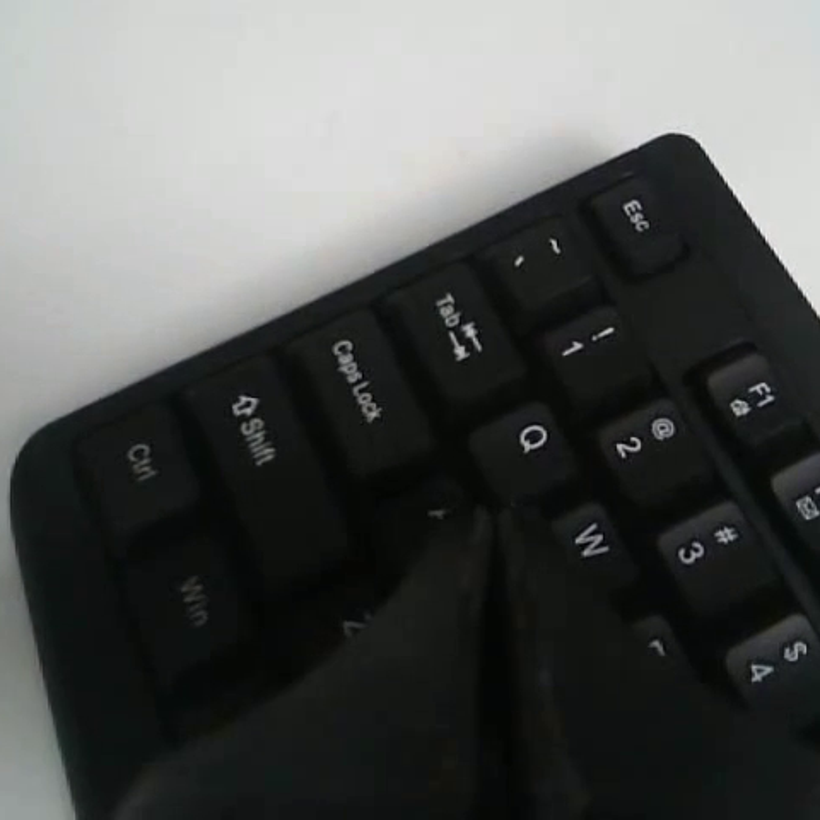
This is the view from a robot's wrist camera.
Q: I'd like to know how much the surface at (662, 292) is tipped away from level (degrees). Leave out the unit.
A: 1
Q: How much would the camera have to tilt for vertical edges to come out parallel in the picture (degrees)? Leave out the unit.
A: 72
